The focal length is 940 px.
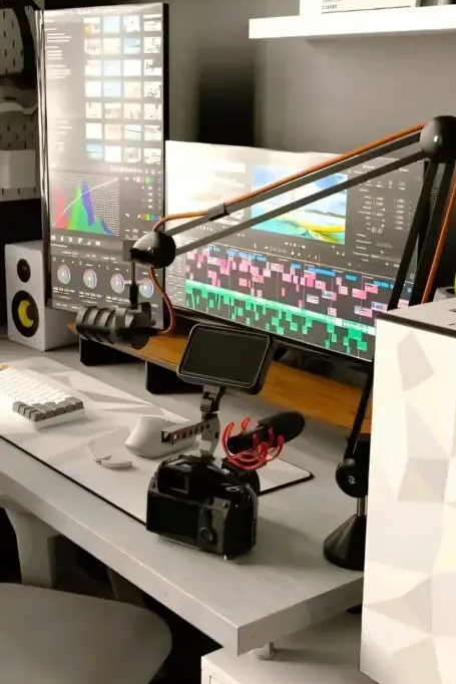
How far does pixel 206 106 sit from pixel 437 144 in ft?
3.87

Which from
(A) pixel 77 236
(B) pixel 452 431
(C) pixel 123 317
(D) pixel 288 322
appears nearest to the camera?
(B) pixel 452 431

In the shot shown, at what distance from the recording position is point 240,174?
1807mm

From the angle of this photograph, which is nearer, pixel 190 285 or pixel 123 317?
pixel 123 317

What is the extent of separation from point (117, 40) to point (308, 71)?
0.41 meters

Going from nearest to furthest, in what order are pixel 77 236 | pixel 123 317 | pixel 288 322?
pixel 123 317, pixel 288 322, pixel 77 236

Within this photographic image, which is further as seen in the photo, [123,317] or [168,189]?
[168,189]

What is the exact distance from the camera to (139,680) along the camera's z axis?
4.68 ft

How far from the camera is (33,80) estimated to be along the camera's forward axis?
95.1 inches

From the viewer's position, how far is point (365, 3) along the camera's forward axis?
1.58 meters

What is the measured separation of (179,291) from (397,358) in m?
0.98

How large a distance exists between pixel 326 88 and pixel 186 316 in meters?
0.54

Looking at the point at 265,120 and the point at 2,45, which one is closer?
the point at 265,120

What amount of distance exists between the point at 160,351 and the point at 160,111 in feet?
1.61

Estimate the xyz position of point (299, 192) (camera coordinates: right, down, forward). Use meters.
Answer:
(0.13, -0.27, 1.68)

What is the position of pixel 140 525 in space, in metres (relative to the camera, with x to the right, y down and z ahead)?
(-0.13, 0.26, 1.35)

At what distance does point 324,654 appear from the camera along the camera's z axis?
1236 millimetres

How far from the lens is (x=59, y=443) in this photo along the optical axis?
5.36 feet

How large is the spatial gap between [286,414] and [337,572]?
0.77 ft

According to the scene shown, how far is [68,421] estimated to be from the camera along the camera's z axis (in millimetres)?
1735

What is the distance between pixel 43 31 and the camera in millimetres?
2114

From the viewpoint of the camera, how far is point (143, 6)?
1883mm

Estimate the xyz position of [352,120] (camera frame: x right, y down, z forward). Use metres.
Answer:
(0.24, -0.43, 1.84)
